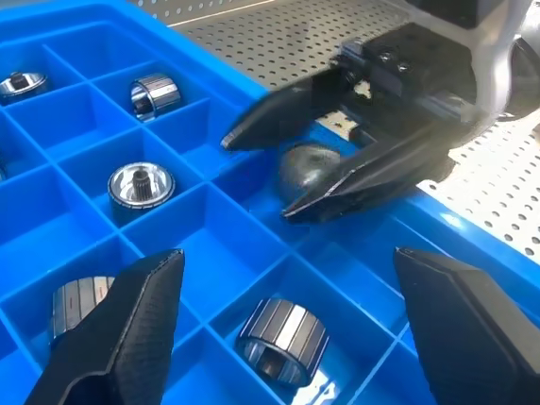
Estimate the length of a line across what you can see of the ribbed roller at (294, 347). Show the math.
Actual size ≈ 3.4 cm
Opposite edges: (246, 323), (320, 361)
Apparent size = √((320 - 246)² + (361 - 323)²) = 83 px
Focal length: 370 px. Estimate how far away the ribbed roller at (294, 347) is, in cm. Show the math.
Distance = focal length · actual size / apparent size = 370 · 3.4 / 83 = 15.2 cm
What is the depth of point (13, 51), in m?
0.236
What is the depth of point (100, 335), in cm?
6.5
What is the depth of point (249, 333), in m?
0.151
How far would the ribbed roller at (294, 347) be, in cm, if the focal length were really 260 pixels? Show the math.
Distance = focal length · actual size / apparent size = 260 · 3.4 / 83 = 10.7 cm
